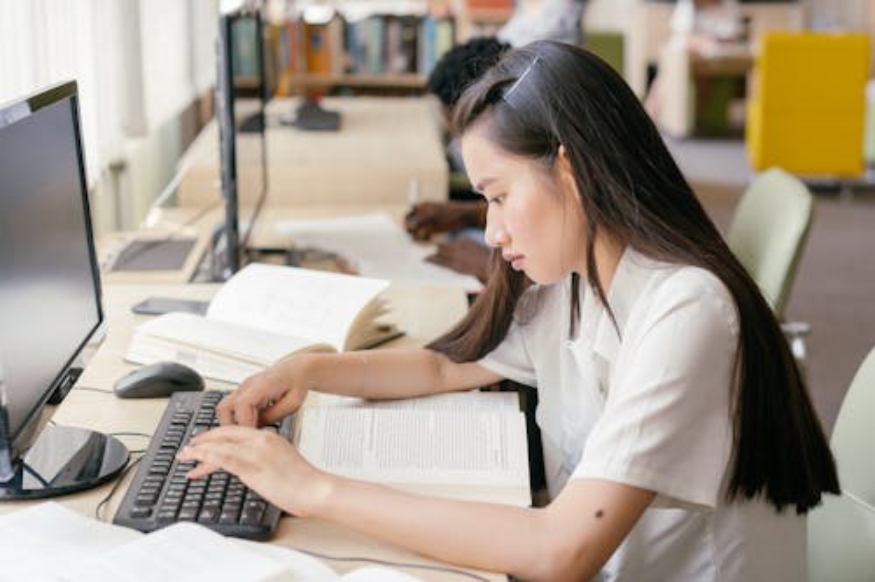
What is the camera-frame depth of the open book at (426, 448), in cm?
160.1
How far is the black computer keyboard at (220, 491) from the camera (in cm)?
138.9
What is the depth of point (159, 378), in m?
1.80
